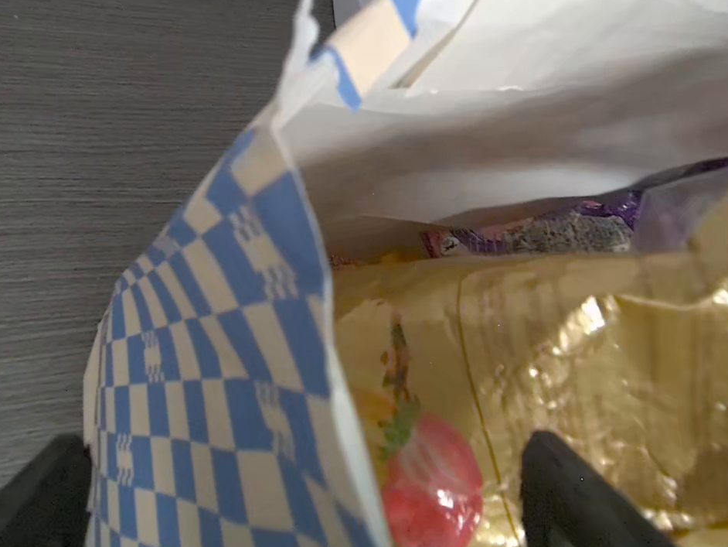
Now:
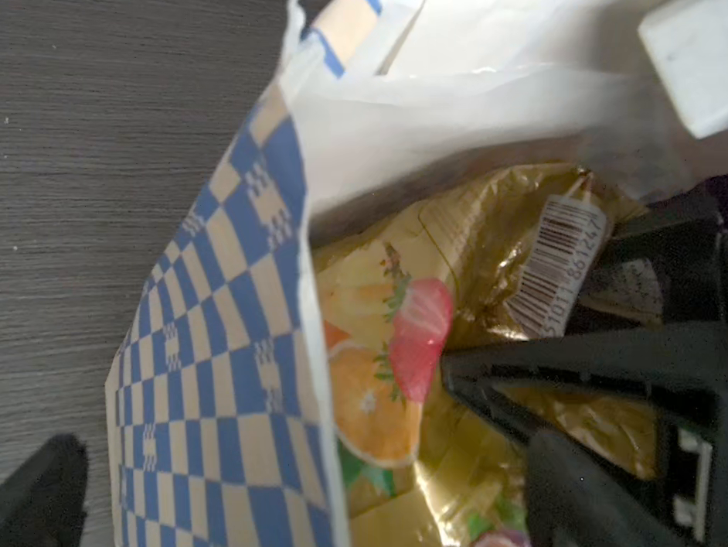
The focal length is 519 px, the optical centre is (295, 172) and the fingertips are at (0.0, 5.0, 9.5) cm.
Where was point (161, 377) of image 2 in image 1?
[140, 386]
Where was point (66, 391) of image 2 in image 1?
[34, 377]
